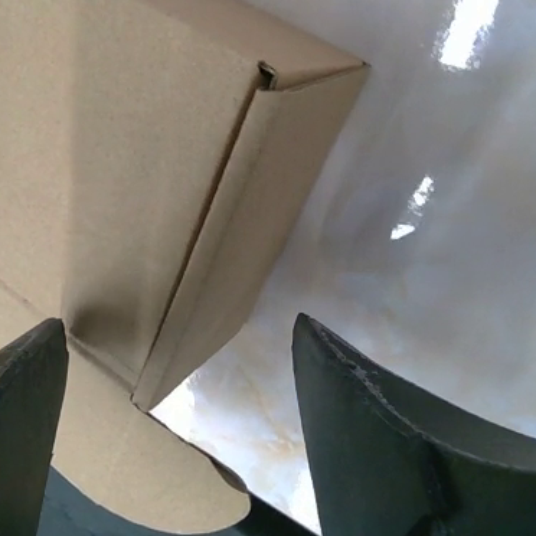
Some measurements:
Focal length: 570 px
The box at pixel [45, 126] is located 6.1 centimeters from the end effector's fingertips.
